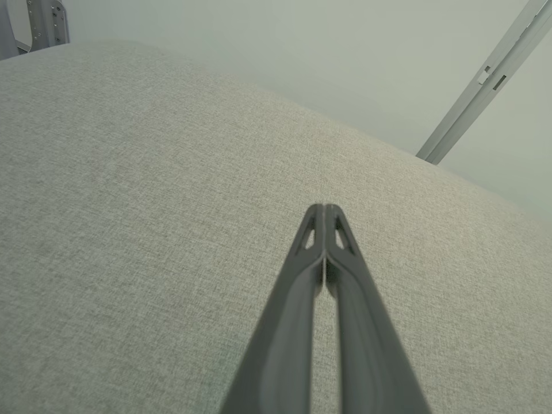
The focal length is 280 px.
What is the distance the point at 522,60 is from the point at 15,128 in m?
0.815

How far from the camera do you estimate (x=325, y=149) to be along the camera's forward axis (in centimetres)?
32.3

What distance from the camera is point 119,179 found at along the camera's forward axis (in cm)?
21.5

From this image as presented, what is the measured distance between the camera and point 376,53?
22.95 inches

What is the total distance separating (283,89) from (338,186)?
19.60 inches

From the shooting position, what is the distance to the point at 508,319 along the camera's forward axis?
0.220m

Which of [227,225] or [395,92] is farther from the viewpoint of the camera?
[395,92]

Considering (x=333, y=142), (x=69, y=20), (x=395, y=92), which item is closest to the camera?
(x=333, y=142)

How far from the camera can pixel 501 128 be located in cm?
60.8

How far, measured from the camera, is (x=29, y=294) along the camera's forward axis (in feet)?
0.510

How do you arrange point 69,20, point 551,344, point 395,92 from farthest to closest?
point 69,20 > point 395,92 > point 551,344

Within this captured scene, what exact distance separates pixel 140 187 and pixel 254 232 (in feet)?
0.290

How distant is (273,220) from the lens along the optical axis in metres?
0.225

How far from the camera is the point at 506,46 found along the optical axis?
0.504 meters

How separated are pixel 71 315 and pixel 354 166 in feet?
0.897

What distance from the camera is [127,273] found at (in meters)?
0.173

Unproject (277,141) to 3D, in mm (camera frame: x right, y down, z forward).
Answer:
(2, -71, 304)

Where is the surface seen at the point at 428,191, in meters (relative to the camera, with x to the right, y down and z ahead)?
(0.191, -0.019, 0.330)

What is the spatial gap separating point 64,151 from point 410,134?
0.691 metres

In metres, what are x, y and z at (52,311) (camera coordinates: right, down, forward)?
(-0.113, 0.053, 0.153)

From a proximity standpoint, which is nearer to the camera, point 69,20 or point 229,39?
point 229,39

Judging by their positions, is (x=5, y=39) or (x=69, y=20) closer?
(x=5, y=39)

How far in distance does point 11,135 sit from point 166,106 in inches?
4.84
